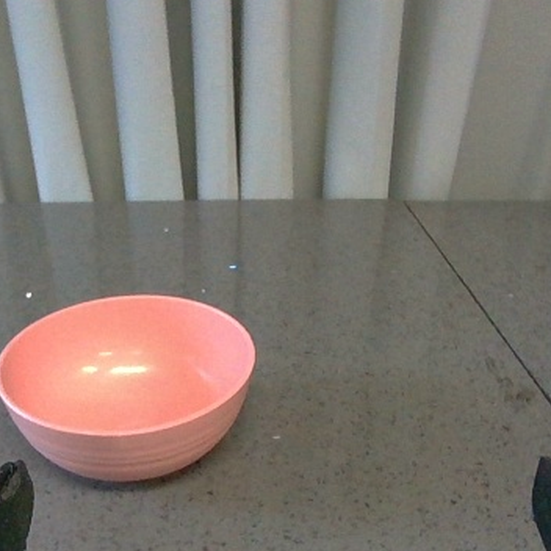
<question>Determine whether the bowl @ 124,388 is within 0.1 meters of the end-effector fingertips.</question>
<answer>No.</answer>
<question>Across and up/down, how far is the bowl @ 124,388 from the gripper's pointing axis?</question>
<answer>Left 0.063 meters, then down 0.148 meters.</answer>
